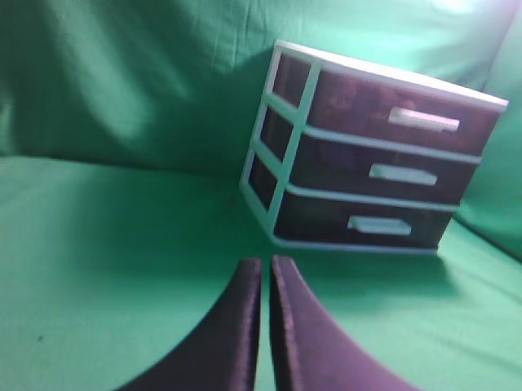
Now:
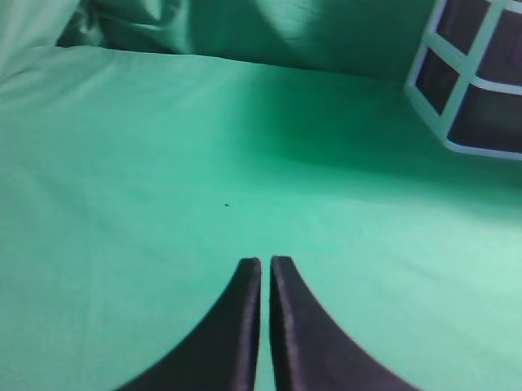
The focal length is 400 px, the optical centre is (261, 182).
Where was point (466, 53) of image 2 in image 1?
[281, 162]
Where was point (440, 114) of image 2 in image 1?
[267, 212]
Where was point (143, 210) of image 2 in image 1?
out of view
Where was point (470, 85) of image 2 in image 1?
[285, 191]
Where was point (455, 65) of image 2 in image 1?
[274, 172]
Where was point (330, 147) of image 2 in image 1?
[165, 254]
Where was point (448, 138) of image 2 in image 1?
[274, 234]
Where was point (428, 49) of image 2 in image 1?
[255, 153]
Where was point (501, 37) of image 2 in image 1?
[304, 153]
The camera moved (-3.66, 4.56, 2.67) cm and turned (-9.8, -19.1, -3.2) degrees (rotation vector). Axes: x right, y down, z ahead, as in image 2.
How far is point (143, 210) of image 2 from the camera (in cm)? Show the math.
Match in image 1: out of view, so can't triangulate
Depth by eye: about 37.8 cm
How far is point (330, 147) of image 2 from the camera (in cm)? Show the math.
Match in image 1: (165, 254)
Lens distortion: small
Corrected for the turn = (165, 254) rotated by (9.8, 19.1, 3.2) degrees = (299, 182)
Disparity in y = 182 - 147 = 35 px
Pixels from centre = 182 - 182 = 0 px
Depth = (focal length * move down - pixels from centre * move ahead) / disparity = (400 * 4.56 - 0 * 2.67) / 35 = (1824 - 0) / 35 = 1824 / 35 = 52.1 cm
